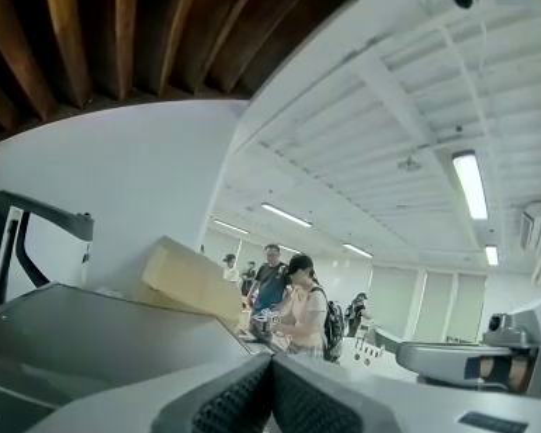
- Which is closer: point (x=422, y=153), point (x=127, y=137)?
- point (x=127, y=137)
- the depth at point (x=318, y=186)? In meters, please.
- Looks like 3.18 m.
- If I'm looking through this camera, how far away is point (x=342, y=203)? In meters, please.
- 3.51 m from the camera.
- Is distance camera to point (x=222, y=309) smaller than 2 m?
- Yes.
- camera to point (x=151, y=270) distance pls
In meters, please.
- Around 0.86 m.
- Give me the depth of point (x=346, y=82). In meters, please.
- Somewhere near 1.52 m.
- How far is point (x=127, y=137) located from point (x=342, y=203)? In meters, please.
- That's roughly 3.12 m.
